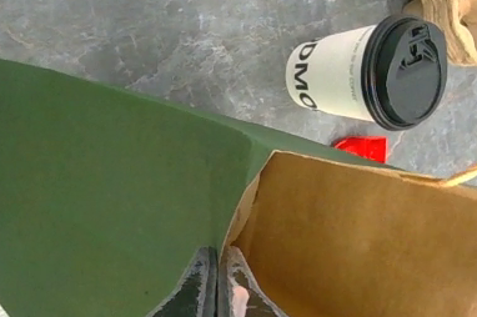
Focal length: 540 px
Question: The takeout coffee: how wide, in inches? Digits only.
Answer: 2.9

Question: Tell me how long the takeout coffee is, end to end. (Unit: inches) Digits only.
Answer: 5.0

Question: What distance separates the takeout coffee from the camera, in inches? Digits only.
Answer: 15.8

